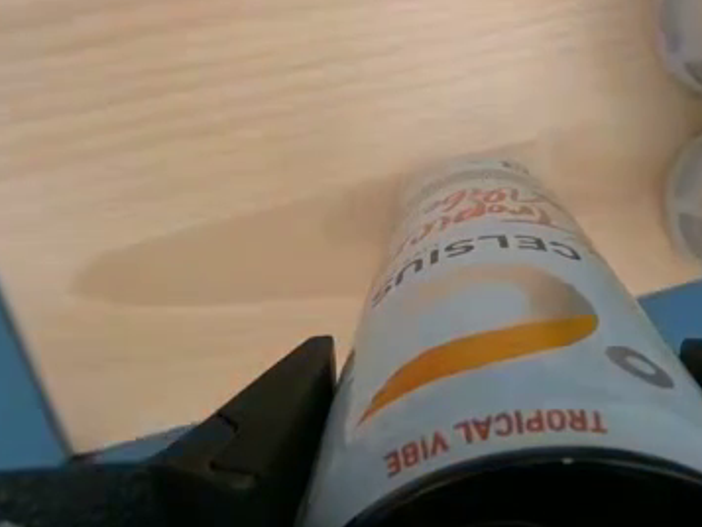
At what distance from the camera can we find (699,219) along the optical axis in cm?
20.0

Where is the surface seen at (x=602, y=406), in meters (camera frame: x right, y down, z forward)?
(0.026, 0.015, 0.062)

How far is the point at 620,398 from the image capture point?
6.3cm

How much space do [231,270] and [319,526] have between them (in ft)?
0.607

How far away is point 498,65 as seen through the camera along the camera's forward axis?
0.719 feet

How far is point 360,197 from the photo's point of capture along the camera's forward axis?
234 mm

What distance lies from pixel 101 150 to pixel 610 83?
0.588ft

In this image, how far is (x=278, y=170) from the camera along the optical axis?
233 mm

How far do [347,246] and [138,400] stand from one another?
98 mm

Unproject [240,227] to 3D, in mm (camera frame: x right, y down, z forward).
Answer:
(-38, -13, 239)

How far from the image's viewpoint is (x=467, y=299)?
8.6cm

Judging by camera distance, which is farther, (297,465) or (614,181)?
(614,181)

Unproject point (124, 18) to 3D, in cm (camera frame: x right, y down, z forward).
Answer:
(-7.2, -8.0, 22.2)

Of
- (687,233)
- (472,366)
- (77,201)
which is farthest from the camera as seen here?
(77,201)

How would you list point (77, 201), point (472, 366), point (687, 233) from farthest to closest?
point (77, 201) > point (687, 233) > point (472, 366)

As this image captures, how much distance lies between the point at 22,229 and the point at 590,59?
20.7 cm

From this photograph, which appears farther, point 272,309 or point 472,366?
point 272,309

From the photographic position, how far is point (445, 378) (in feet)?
0.235

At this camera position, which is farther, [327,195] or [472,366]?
[327,195]

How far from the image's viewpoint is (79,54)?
0.739 ft

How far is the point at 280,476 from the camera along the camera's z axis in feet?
0.243

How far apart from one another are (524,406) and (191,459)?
34mm
